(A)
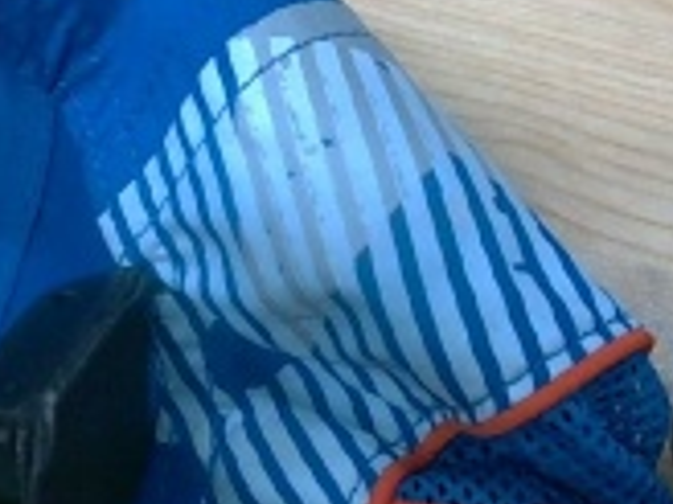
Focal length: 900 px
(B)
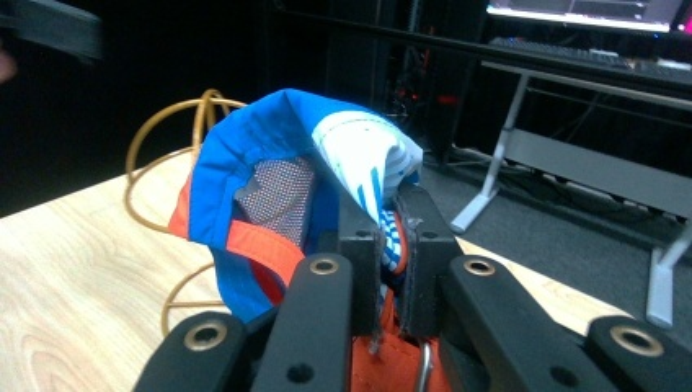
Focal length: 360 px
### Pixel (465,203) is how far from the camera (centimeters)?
Approx. 179.0 centimetres.

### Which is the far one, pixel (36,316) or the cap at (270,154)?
Pixel (36,316).

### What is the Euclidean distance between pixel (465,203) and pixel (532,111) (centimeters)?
Approx. 53.8 centimetres.

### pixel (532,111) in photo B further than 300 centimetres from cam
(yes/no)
No.

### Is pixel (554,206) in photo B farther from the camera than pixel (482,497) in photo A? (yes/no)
Yes.

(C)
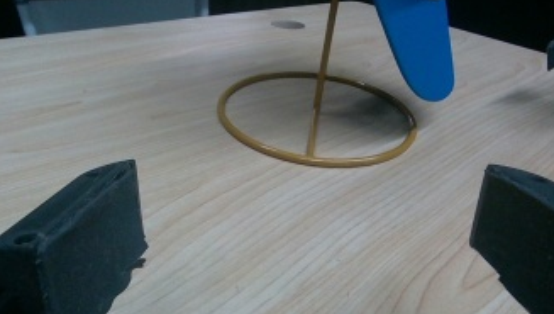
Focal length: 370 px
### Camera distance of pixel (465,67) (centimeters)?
Approx. 44.0 centimetres.

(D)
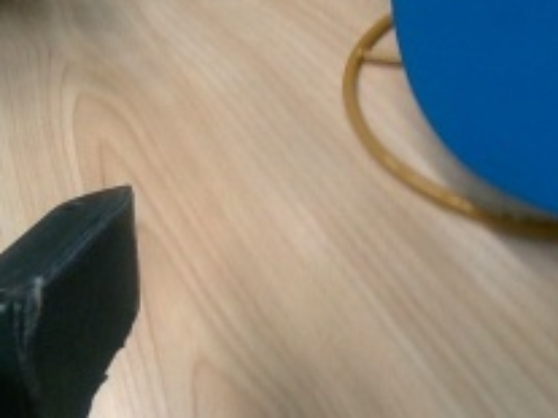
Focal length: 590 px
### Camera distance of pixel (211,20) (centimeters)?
Approx. 29.2 centimetres.

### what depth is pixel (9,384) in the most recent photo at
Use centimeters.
Approx. 6.7 centimetres.

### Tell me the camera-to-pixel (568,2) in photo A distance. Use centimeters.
Approx. 13.6 centimetres.

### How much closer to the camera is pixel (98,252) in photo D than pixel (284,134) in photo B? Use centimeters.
5.3 centimetres.

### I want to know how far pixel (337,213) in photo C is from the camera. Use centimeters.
Approx. 20.5 centimetres.

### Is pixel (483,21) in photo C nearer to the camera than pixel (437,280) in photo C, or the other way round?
Pixel (437,280) in photo C.

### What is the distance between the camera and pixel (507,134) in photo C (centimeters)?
Approx. 30.0 centimetres.

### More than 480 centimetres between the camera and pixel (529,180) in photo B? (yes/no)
No.

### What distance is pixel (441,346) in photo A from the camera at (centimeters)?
Approx. 8.0 centimetres.

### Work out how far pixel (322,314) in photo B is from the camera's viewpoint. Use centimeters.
Approx. 6.0 centimetres.

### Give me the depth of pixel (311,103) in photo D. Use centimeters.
Approx. 23.8 centimetres.

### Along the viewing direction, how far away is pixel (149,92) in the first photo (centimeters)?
Approx. 9.4 centimetres.

